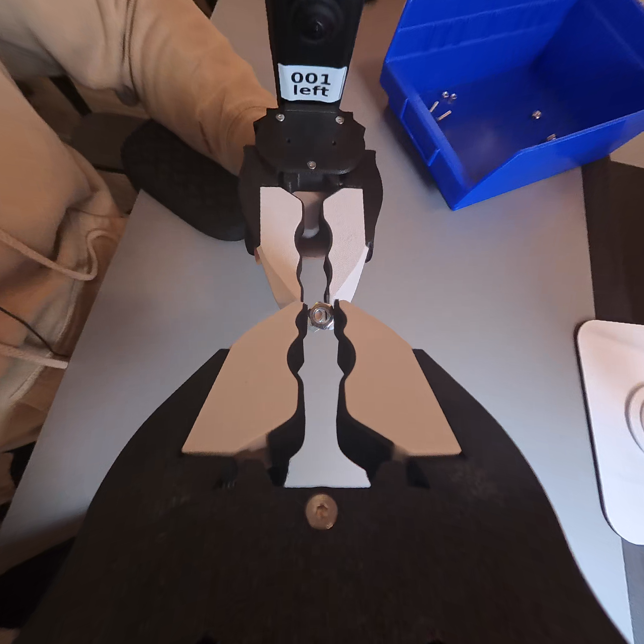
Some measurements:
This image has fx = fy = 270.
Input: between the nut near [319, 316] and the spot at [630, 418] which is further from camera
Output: The spot at [630, 418] lies farther out.
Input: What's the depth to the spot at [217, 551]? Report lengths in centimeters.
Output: It's 4.5 centimeters away.
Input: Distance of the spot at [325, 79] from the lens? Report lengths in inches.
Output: Close to 6.4 inches.
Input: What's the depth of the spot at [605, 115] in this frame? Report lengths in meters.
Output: Maybe 0.373 meters.
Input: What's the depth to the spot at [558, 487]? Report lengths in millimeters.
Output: Maybe 274 millimeters.
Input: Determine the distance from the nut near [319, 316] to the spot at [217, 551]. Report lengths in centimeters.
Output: Estimated: 10.9 centimeters.
